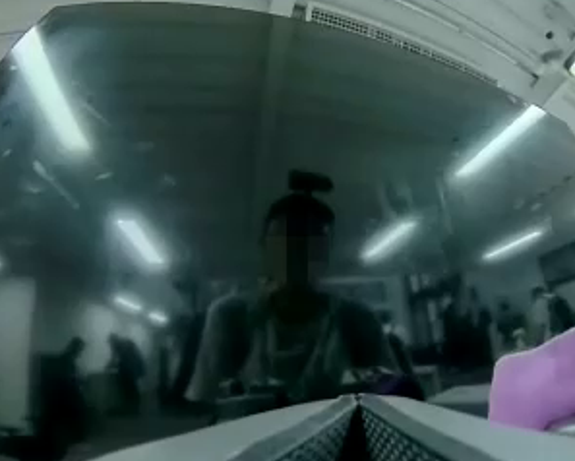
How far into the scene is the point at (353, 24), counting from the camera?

119.3 cm

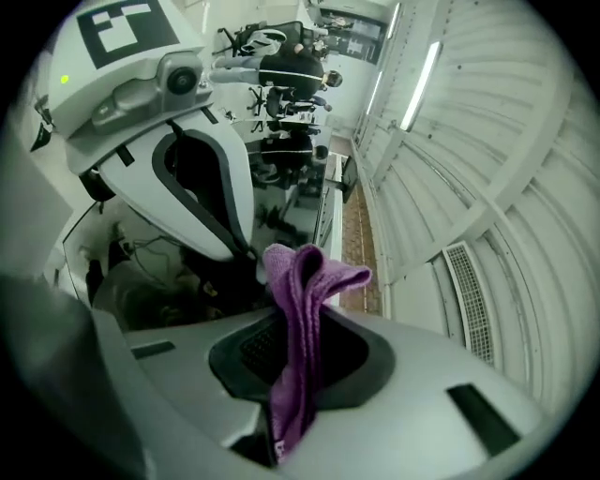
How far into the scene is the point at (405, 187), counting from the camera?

156.3 cm

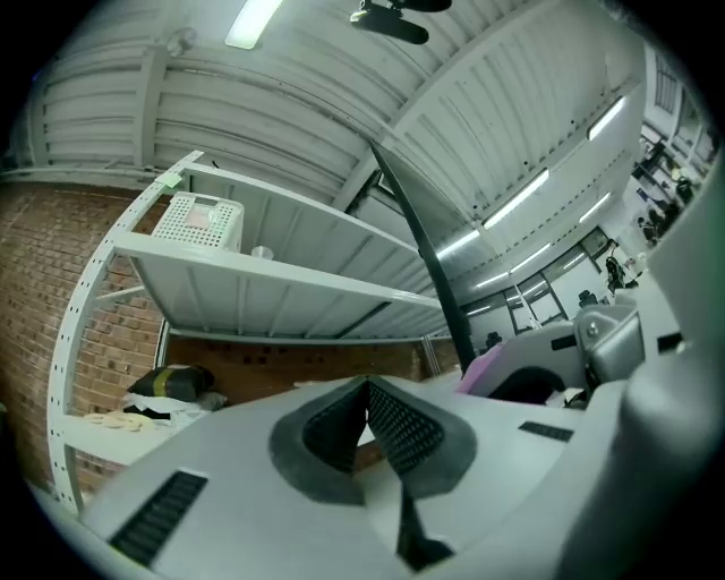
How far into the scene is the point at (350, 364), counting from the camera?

114.9 cm

